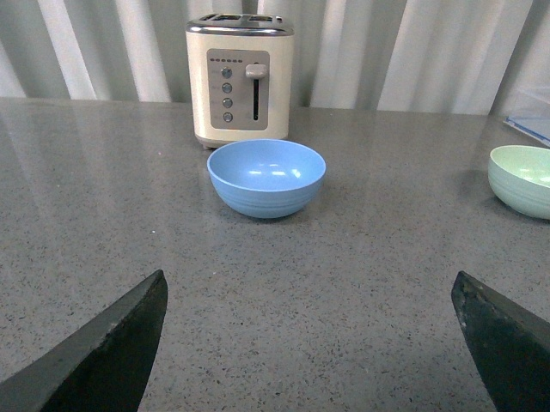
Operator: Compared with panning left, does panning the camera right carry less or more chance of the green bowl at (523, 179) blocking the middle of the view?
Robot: more
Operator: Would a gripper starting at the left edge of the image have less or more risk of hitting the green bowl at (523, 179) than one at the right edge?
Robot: less
